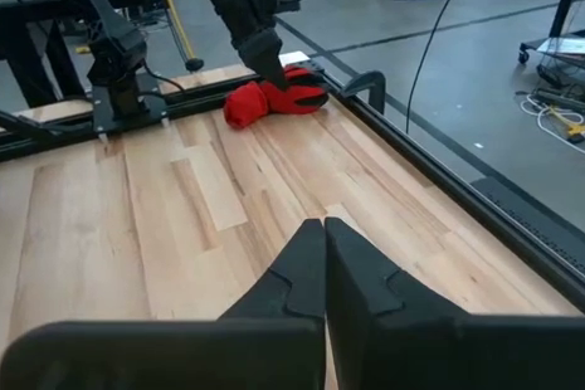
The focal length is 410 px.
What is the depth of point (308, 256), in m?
0.08
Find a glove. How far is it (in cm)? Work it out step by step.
Location: (300, 101)
Edges: (268, 103), (322, 80)
Apparent span = sqrt((322 - 268)^2 + (103 - 80)^2) = 59 px
Actual span ≈ 10.4 cm
Depth = focal length * actual span / apparent span = 410 * 10.4 / 59 = 72.3 cm
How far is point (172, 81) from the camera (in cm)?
81.0
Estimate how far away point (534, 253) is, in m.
0.43
